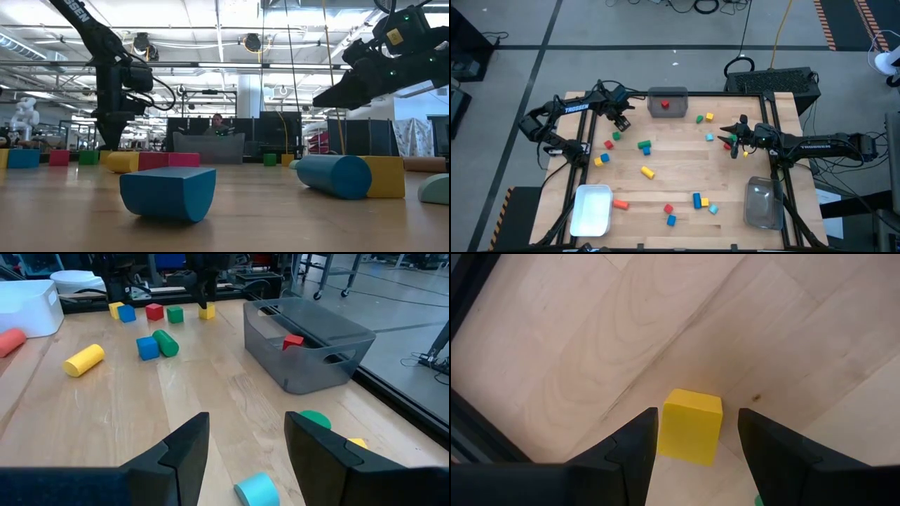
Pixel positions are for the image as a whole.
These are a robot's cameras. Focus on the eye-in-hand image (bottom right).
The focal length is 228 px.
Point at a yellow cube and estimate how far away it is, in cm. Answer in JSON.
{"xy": [692, 426], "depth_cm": 10.7}
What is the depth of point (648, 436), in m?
0.09
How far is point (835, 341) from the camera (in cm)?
11.9
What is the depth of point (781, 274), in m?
0.12
